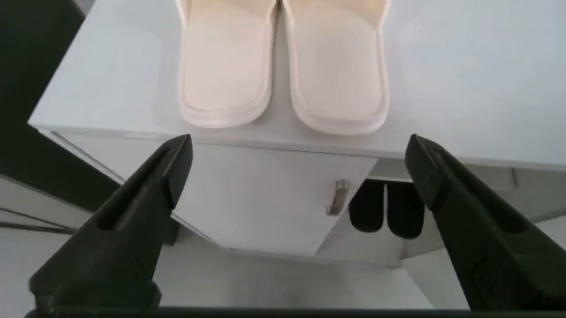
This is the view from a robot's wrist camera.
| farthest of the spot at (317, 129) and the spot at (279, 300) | The spot at (279, 300). |
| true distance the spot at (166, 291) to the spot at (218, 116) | 0.816 m. |
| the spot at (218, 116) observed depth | 0.284 m. |
